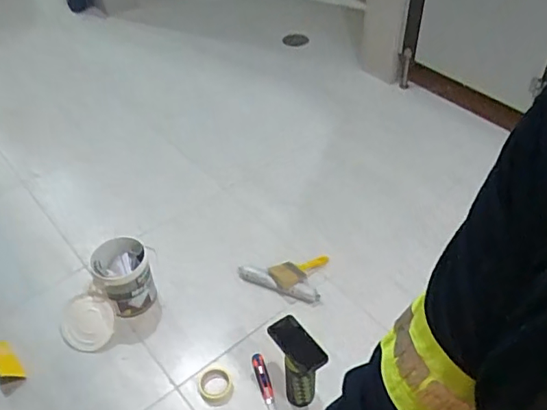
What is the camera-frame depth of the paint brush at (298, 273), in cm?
181.9
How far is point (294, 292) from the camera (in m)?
1.763
